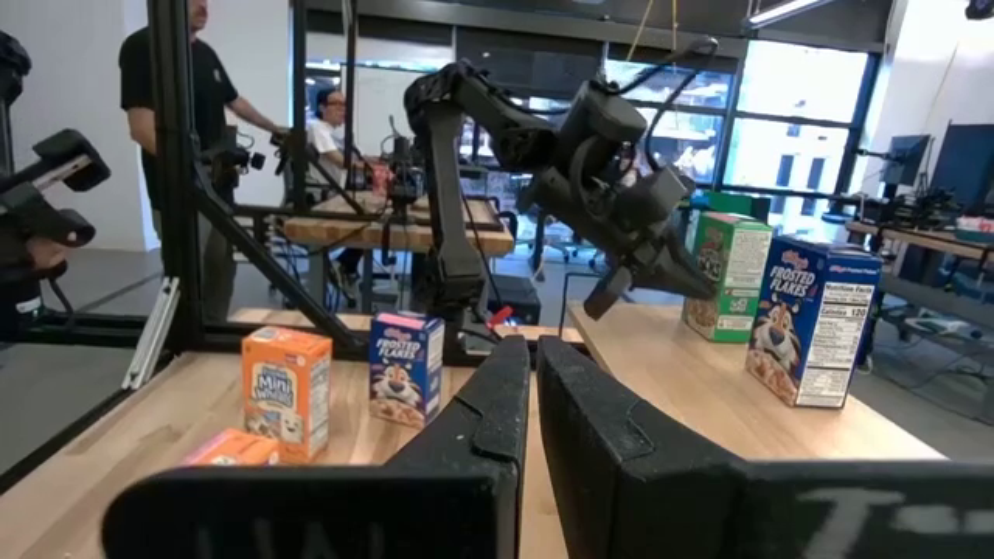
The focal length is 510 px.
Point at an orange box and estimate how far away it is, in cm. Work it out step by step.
Pixel: (284, 354)
Edge pixels: (244, 393), (328, 396)
Size in the image = √((328 − 244)² + (396 − 393)²) = 84 px
Actual size ≈ 8.0 cm
Depth = focal length × actual size / size in the image = 510 × 8.0 / 84 = 48.6 cm
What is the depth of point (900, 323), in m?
3.35
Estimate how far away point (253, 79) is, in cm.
397.6
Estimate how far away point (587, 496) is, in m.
0.07
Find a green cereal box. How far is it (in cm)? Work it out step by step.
Pixel: (733, 238)
Edge pixels: (712, 340), (738, 214)
Size in the image = √((738 − 712)² + (340 − 214)²) = 129 px
Actual size ≈ 12.7 cm
Depth = focal length × actual size / size in the image = 510 × 12.7 / 129 = 50.2 cm
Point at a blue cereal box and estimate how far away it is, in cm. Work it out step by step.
Pixel: (819, 277)
Edge pixels: (794, 404), (828, 244)
Size in the image = √((828 − 794)² + (404 − 244)²) = 164 px
Actual size ≈ 12.2 cm
Depth = focal length × actual size / size in the image = 510 × 12.2 / 164 = 37.9 cm
